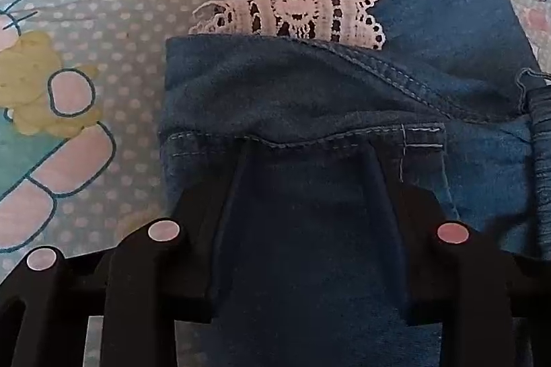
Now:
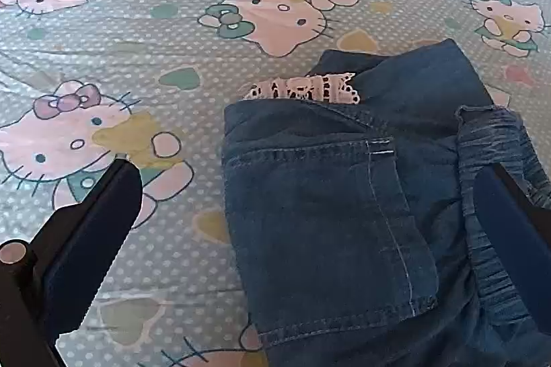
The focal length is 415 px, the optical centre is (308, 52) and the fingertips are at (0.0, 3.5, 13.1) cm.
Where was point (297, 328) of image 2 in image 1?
out of view
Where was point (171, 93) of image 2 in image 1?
[84, 1]
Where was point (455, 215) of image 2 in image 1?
[524, 241]
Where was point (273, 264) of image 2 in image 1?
[266, 330]
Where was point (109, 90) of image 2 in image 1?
out of view
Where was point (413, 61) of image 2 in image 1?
out of view
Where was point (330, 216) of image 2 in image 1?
[354, 253]
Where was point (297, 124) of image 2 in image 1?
[295, 87]
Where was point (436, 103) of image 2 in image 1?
[476, 52]
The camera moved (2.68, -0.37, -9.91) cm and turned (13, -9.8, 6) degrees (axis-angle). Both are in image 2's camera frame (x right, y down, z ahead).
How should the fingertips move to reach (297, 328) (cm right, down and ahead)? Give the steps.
Same point in image 1: out of view, so can't triangulate
Depth by eye ≈ 14.5 cm
Right of the camera ≈ -0.4 cm
Down from the camera ≈ 11.5 cm
Offset = (right, down, depth) − fingertips = (-0.4, 11.5, 14.5) − (0.0, 3.5, 13.1) = (-0.4, 8.0, 1.4) cm
Between the fingers? no
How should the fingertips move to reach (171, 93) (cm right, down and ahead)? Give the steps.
Same point in image 1: (84, 1)
Lens distortion: too large to triangulate
Depth by eye ≈ 26.2 cm
Right of the camera ≈ -9.0 cm
Down from the camera ≈ 2.7 cm
Offset = (right, down, depth) − fingertips = (-9.0, 2.7, 26.2) − (0.0, 3.5, 13.1) = (-9.0, -0.8, 13.1) cm
Between the fingers? no
